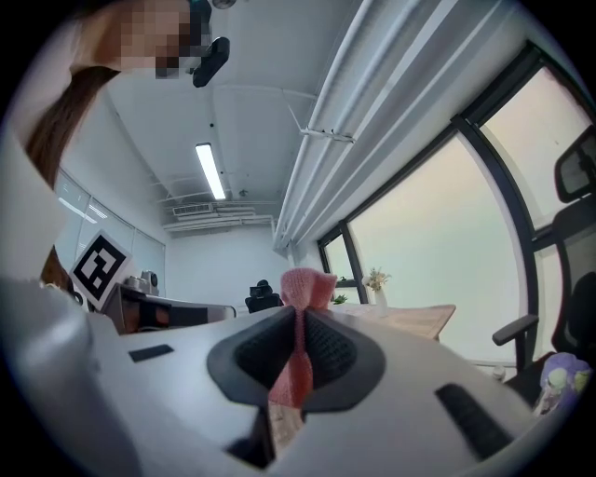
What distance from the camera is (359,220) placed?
1751 mm

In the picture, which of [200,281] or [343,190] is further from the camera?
[200,281]

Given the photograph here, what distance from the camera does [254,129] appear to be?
184.7 cm

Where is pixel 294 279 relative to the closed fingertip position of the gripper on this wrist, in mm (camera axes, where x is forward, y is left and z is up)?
(6, -2, 20)

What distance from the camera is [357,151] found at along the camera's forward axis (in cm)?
106.4

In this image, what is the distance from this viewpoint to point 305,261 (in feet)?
9.82

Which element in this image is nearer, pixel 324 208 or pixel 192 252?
pixel 324 208

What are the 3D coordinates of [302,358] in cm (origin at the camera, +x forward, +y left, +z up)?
(9.5, -0.1, -9.8)

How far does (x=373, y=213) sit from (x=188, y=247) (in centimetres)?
419.8

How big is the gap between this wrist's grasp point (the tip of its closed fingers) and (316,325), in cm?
2.7

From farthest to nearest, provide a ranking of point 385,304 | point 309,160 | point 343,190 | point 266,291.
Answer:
point 266,291 > point 343,190 > point 309,160 > point 385,304

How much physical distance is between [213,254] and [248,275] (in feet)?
3.49

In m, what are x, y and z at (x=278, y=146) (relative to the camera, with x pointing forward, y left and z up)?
(2.265, 0.396, 1.663)

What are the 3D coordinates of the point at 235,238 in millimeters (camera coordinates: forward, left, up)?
(3595, 1774, 15)

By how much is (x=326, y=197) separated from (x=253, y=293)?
1.71 meters

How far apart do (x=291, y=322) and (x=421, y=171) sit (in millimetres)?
1412

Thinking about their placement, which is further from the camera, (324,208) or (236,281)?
(236,281)

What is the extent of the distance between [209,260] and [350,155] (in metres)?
3.72

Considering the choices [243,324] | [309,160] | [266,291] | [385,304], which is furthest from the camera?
[266,291]

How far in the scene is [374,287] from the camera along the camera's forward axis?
2.763 feet

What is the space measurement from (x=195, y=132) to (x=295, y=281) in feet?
9.20

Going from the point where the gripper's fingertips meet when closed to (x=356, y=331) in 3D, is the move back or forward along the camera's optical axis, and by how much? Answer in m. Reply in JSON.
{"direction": "back", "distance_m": 0.041}

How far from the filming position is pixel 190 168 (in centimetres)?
214.5

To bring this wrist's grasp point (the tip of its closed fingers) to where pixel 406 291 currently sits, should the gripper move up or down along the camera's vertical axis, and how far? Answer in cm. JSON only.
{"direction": "down", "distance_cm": 46.0}

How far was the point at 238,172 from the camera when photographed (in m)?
2.61

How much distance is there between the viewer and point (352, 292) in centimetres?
202.4

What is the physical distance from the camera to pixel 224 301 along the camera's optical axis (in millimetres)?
2953
